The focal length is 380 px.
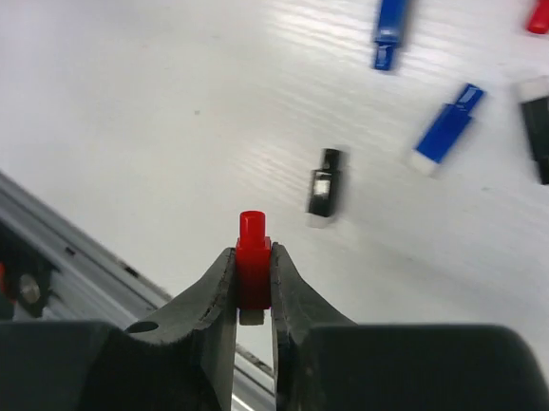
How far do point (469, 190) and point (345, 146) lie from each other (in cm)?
5.9

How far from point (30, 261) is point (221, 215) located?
23.4cm

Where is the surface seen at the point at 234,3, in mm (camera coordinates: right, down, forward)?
(-22, -109, 200)

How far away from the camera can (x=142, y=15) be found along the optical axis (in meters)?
0.234

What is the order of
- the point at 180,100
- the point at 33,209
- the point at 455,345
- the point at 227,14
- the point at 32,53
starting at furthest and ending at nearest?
the point at 33,209 > the point at 32,53 > the point at 180,100 > the point at 227,14 > the point at 455,345

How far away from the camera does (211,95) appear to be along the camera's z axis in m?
0.220

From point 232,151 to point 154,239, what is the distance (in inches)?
3.90

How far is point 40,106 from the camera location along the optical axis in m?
0.311

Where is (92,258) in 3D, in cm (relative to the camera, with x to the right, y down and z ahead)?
(-15.5, 4.5, 31.5)

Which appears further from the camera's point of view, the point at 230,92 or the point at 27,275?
the point at 27,275

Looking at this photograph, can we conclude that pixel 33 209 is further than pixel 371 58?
Yes

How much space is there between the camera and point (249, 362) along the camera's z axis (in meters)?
0.251

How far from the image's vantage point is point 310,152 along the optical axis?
19.6cm

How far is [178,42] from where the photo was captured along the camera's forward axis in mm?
224

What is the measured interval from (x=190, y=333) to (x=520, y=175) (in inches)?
5.79

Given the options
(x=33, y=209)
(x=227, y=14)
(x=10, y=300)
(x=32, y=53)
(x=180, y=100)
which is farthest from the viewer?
(x=10, y=300)

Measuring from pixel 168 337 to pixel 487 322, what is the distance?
0.523 feet

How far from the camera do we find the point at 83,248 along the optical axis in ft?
1.045

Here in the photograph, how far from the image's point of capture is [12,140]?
0.344 metres

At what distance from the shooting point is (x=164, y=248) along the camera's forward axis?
0.269 metres

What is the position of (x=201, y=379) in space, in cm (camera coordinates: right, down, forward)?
(-1.2, 2.9, 6.1)

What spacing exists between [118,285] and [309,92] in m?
0.223

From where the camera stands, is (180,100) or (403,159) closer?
(403,159)
